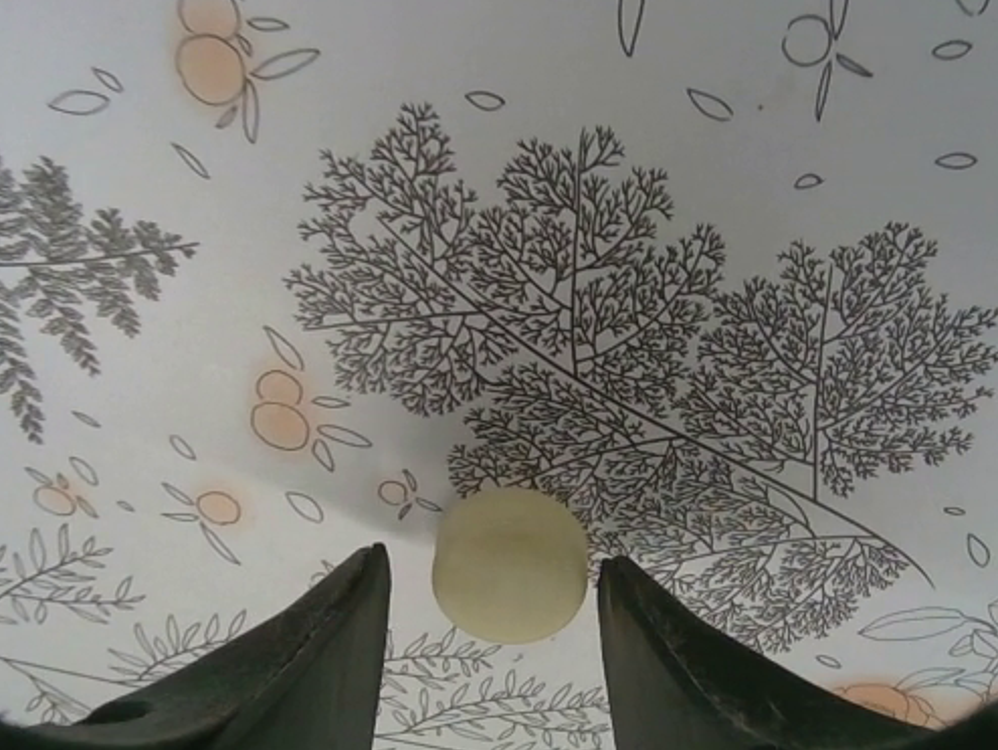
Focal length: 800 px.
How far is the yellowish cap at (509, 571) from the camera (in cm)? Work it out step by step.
Real size: about 2.9 cm
Opposite edges: (502, 644), (519, 489)
Size in the image = sqrt((519 - 502)^2 + (644 - 489)^2) = 156 px
Distance = focal length * real size / size in the image = 800 * 2.9 / 156 = 14.9 cm
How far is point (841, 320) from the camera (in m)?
0.131
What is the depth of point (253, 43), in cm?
11.6
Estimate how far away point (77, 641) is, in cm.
17.9
